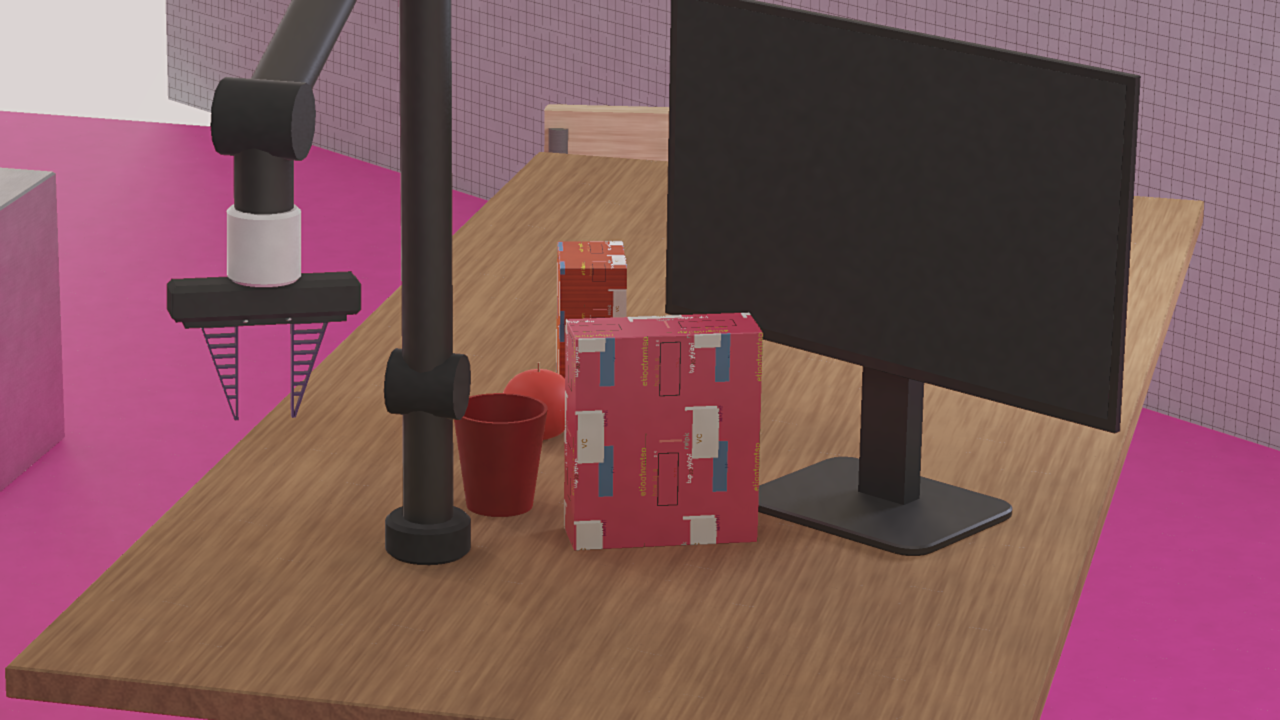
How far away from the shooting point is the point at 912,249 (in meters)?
3.438

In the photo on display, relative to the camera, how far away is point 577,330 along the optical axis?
3388 mm

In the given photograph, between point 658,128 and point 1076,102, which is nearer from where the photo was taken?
point 1076,102

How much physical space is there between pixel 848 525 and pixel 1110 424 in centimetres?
28.3

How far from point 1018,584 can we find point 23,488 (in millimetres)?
3139

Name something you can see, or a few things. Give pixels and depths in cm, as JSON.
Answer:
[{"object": "monitor", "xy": [902, 235], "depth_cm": 344.2}, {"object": "cup", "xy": [500, 452], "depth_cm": 347.9}]

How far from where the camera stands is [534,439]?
3.491 meters

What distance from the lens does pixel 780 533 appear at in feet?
11.410

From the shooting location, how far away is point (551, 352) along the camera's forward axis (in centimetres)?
399.7

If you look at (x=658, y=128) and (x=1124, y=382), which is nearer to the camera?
(x=1124, y=382)

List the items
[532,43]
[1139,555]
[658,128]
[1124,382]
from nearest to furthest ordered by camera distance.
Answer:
[1124,382]
[658,128]
[1139,555]
[532,43]

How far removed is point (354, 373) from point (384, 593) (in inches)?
25.03

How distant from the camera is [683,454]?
11.205 ft

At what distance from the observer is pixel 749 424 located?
11.212ft

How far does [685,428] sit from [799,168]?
285 mm

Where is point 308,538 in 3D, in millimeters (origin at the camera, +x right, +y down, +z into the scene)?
(-308, 166, 3446)

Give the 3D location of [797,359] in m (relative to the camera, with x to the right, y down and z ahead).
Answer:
(0.169, -0.001, 3.987)

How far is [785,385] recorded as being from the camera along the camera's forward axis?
12.798 feet
